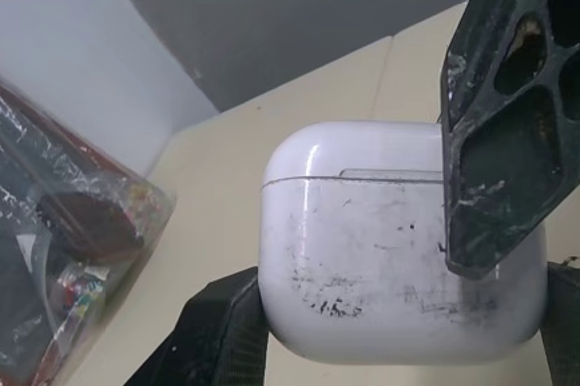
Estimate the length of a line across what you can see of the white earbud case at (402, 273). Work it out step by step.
True span ≈ 4.2 cm
Endpoints: (401, 363), (405, 123)
Apparent span = √((405 - 401)² + (363 - 123)²) = 240 px
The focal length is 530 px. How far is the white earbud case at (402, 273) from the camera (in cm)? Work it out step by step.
Depth = focal length · true span / apparent span = 530 · 4.2 / 240 = 9.3 cm
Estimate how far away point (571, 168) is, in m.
0.069
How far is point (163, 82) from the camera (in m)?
0.825
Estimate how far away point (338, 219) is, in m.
0.090
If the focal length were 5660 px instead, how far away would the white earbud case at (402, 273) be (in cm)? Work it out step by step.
Depth = focal length · true span / apparent span = 5660 · 4.2 / 240 = 99.0 cm
